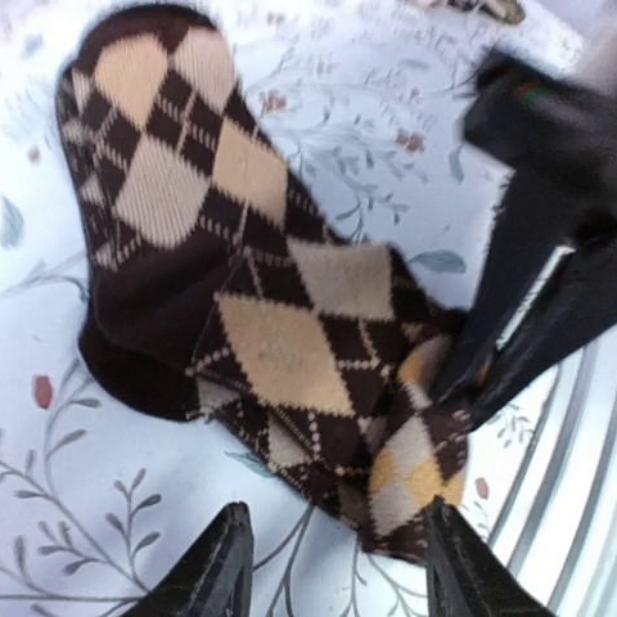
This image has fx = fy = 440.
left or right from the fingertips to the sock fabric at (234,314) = Left.
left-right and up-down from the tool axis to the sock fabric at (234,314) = Left 32 millimeters, then up 27 millimeters.
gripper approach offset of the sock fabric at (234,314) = 56 millimeters.
